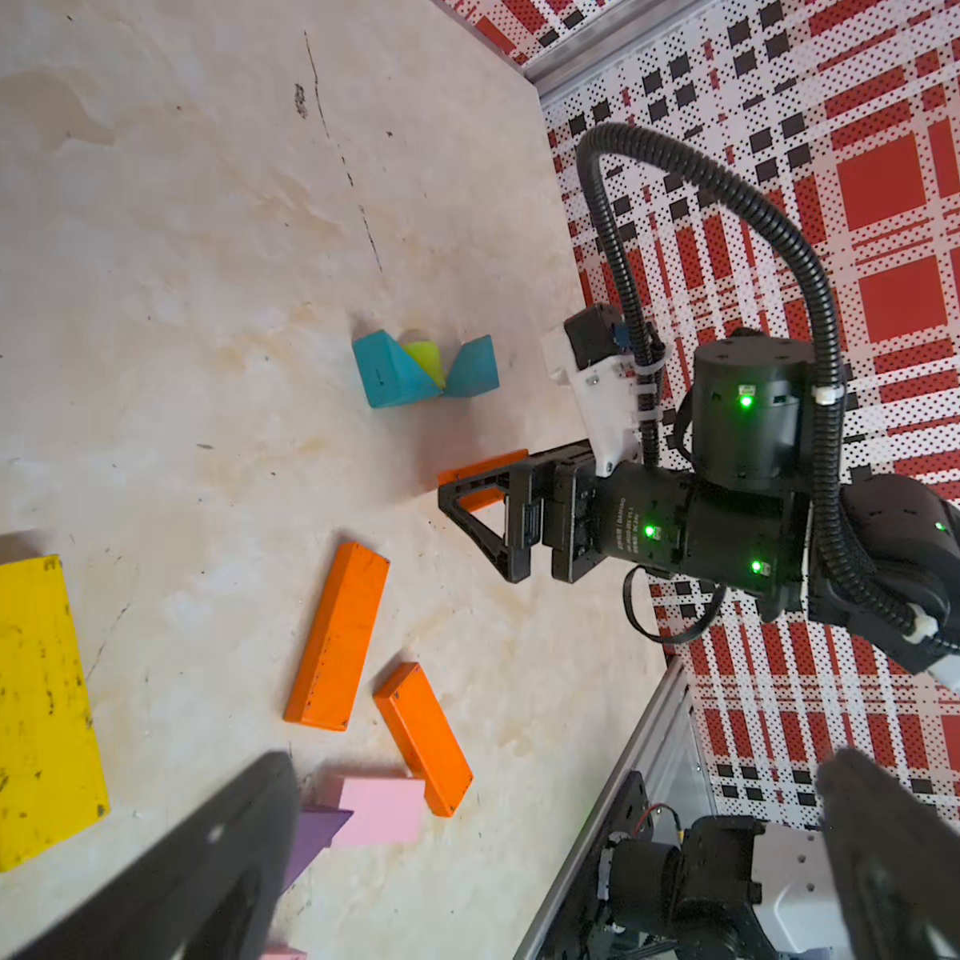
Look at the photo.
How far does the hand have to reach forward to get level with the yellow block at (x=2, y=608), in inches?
3.0 inches
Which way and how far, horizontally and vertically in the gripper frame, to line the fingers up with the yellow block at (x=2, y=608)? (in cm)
left: 18.0 centimetres, down: 2.7 centimetres
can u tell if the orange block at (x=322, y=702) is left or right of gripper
left
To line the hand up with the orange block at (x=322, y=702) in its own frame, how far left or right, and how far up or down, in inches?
left: 4.6 inches, down: 5.0 inches
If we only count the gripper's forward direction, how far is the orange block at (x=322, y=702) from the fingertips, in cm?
12.9 centimetres
